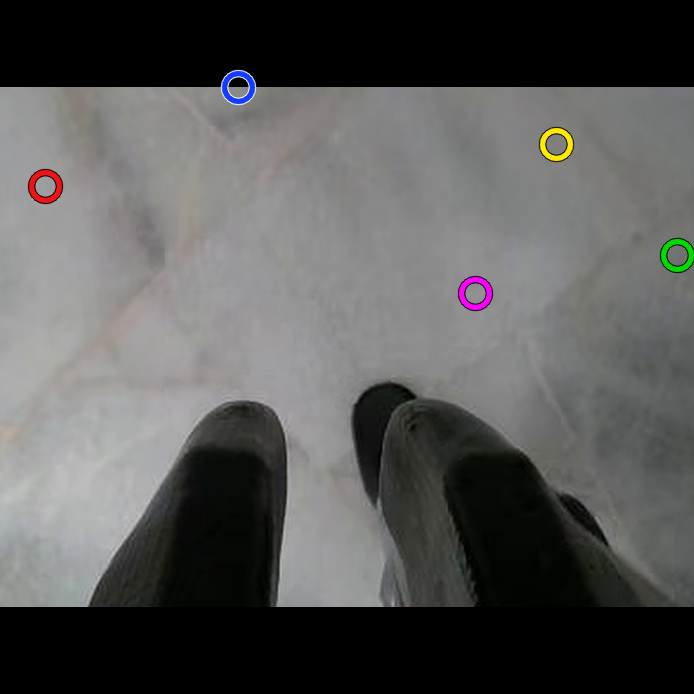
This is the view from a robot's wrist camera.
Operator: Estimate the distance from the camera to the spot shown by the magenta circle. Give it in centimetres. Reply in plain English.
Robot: The distance between the lens and the spot shown by the magenta circle is 67.6 centimeters.
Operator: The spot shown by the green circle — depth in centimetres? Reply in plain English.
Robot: Looking through the camera, the spot shown by the green circle is about 67.2 centimeters away.
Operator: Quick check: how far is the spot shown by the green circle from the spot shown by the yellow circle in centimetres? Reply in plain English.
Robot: In the real scene, the spot shown by the green circle and the spot shown by the yellow circle are separated by 14.7 centimeters, point to point.
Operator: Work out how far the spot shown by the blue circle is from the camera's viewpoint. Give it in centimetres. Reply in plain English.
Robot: Relative to the camera, the spot shown by the blue circle sits at a depth of 69.5 centimeters.
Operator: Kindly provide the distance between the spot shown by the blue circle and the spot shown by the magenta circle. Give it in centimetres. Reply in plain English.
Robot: The 3D distance between the spot shown by the blue circle and the spot shown by the magenta circle comes to 30.0 centimeters.
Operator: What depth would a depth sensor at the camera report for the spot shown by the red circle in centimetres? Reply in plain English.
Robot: From the lens, the spot shown by the red circle is about 70.2 centimeters away.
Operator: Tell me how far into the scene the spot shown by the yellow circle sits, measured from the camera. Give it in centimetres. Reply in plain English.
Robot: The camera is separated from the spot shown by the yellow circle by 68.1 centimeters.
